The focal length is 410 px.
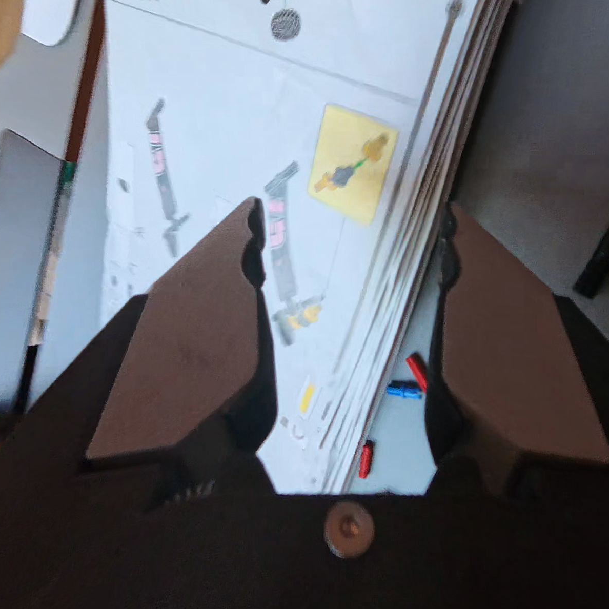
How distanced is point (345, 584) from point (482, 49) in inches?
5.63

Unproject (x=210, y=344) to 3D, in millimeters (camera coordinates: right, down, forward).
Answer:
(-17, 6, 84)

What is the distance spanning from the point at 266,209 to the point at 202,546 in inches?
6.00

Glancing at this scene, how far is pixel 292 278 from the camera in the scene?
193mm

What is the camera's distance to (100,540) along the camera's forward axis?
0.199ft

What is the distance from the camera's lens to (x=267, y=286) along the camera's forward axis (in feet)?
0.674

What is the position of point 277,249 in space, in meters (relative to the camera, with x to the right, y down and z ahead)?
(-0.012, -0.028, 0.194)

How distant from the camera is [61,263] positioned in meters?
0.327

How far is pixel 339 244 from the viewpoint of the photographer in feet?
0.561

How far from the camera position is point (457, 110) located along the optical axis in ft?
0.414

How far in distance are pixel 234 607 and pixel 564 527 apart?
0.129ft

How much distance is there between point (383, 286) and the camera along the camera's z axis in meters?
0.165

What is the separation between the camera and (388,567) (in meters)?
0.051

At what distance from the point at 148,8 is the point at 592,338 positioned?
226mm

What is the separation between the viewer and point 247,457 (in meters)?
0.066

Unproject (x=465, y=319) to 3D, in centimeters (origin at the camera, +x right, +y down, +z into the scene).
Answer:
(3.3, 0.2, 8.3)
